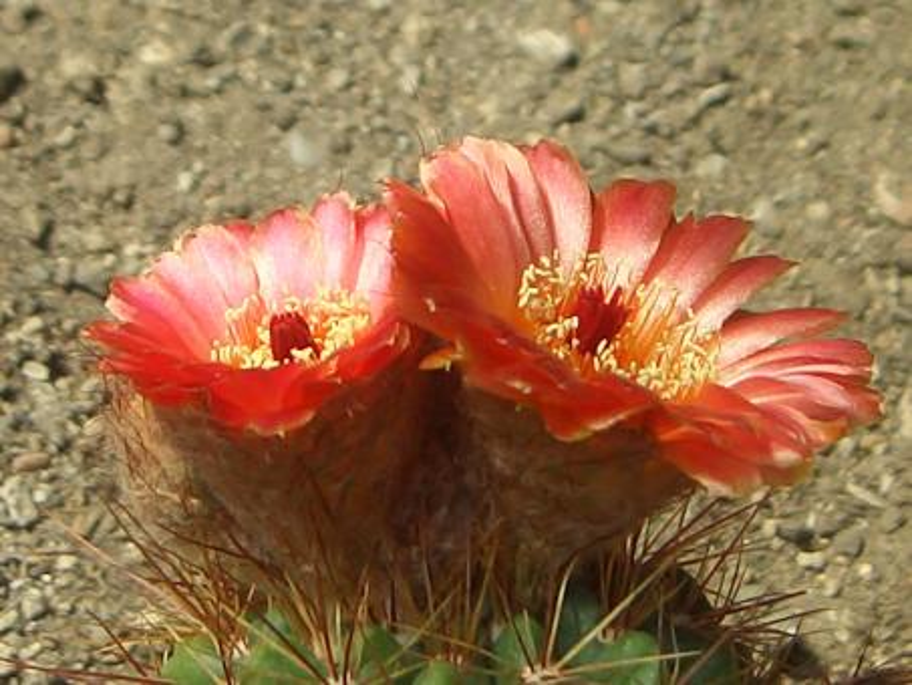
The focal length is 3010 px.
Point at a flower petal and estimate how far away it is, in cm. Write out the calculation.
Location: (478, 220)
Endpoints: (439, 152), (514, 297)
Size in the image = √((514 − 439)² + (297 − 152)²) = 163 px
True size ≈ 1.4 cm
Distance from the camera = focal length × true size ÷ size in the image = 3010 × 1.4 ÷ 163 = 25.9 cm
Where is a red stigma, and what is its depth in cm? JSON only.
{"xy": [596, 317], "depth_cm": 25.7}
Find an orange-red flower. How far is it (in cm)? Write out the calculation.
Location: (621, 315)
Endpoints: (387, 194), (846, 428)
Size in the image = √((846 − 387)² + (428 − 194)²) = 515 px
True size ≈ 4.4 cm
Distance from the camera = focal length × true size ÷ size in the image = 3010 × 4.4 ÷ 515 = 25.7 cm
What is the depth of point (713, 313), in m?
0.271
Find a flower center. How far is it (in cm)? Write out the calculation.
Location: (617, 327)
Endpoints: (522, 283), (713, 371)
Size in the image = √((713 − 522)² + (371 − 283)²) = 210 px
True size ≈ 1.8 cm
Distance from the camera = focal length × true size ÷ size in the image = 3010 × 1.8 ÷ 210 = 25.8 cm
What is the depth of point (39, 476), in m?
0.386
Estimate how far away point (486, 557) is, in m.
0.260
